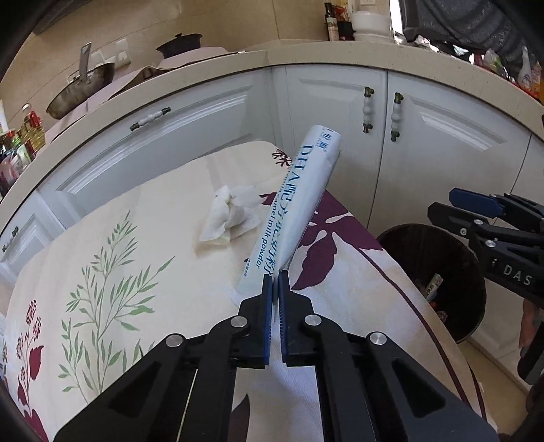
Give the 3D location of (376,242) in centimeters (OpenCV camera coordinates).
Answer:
(8.5, 1.2, 15.9)

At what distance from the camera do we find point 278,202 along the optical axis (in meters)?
0.127

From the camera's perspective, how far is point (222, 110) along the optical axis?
1.790 feet

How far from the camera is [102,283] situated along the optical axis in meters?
0.165

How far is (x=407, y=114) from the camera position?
340 mm

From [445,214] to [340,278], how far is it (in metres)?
0.095

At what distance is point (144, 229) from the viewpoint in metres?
0.216

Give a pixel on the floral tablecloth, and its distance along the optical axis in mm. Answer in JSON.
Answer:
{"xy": [135, 221], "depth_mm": 231}

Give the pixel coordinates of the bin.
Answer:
(469, 272)

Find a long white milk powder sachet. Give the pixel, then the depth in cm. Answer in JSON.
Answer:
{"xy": [299, 201], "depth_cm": 11.9}

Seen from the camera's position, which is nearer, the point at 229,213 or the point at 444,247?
the point at 229,213

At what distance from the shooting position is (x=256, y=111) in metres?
0.621

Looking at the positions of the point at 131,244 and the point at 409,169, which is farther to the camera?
the point at 409,169

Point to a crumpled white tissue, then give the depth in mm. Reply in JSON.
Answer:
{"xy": [231, 214], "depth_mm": 175}

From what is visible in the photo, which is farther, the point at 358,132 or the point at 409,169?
the point at 358,132

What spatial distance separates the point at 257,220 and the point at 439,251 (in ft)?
1.411

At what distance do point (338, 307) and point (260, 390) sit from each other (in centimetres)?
7.4

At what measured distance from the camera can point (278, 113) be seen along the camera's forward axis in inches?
26.60

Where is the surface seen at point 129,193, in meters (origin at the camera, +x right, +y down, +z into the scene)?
(-0.253, -0.059, 0.293)

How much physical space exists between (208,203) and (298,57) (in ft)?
1.680

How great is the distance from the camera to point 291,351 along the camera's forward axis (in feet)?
0.216
